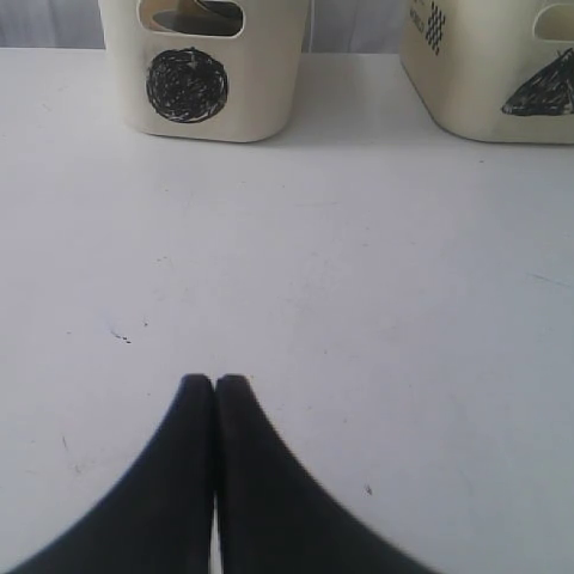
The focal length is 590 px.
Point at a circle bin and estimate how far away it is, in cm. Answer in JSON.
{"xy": [206, 71], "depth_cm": 45.3}
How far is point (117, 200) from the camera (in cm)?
43.9
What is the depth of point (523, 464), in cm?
27.2
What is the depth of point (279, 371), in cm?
31.1
